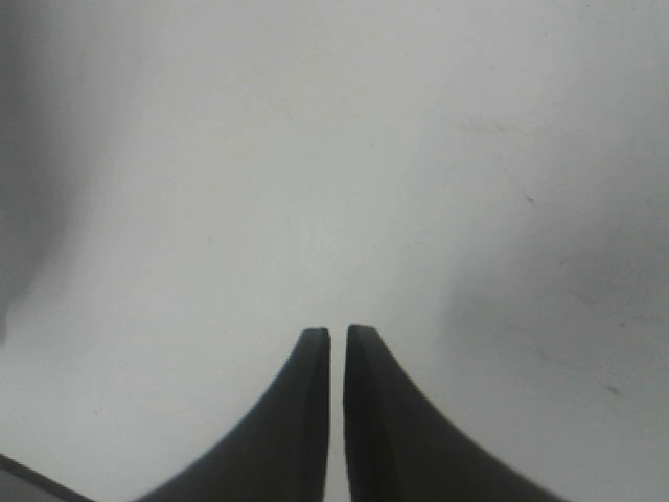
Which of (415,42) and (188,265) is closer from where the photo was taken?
(415,42)

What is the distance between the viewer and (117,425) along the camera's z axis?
0.852 ft

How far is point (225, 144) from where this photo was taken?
0.828 feet

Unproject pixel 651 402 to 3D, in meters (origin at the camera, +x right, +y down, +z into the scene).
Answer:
(0.126, 0.068, 0.209)

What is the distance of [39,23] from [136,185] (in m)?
0.104

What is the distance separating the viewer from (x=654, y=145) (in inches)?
8.34

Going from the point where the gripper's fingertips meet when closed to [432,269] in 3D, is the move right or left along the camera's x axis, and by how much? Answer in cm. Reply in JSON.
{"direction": "right", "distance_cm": 4.3}

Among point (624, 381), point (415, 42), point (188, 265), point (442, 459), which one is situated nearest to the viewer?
point (442, 459)

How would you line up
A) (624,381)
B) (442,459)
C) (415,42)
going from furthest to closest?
1. (415,42)
2. (624,381)
3. (442,459)

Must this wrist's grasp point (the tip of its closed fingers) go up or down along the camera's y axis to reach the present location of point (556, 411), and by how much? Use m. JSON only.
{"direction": "down", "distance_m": 0.043}

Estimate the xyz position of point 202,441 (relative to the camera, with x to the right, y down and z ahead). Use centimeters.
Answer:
(-6.3, 10.0, 25.0)

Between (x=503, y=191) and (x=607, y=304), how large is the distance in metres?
0.062

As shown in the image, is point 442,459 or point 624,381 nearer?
point 442,459

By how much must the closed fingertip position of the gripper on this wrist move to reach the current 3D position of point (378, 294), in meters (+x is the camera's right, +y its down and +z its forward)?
(0.020, -0.003, 0.114)

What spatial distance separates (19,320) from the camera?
27.4 centimetres

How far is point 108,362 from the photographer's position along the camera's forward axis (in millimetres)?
262

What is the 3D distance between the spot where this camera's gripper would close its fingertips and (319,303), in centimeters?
12.0

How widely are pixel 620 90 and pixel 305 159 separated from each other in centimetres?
13.5

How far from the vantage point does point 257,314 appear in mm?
246

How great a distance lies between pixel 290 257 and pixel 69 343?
0.124 meters

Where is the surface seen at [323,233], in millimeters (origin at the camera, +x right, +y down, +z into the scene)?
(-5, 1, 240)

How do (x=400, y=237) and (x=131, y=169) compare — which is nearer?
(x=400, y=237)

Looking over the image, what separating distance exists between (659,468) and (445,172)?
145 mm

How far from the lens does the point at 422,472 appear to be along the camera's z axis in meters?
0.065

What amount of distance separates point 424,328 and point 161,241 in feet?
0.438

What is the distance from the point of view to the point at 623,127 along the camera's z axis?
0.704ft

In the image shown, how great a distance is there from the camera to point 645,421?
0.210 m
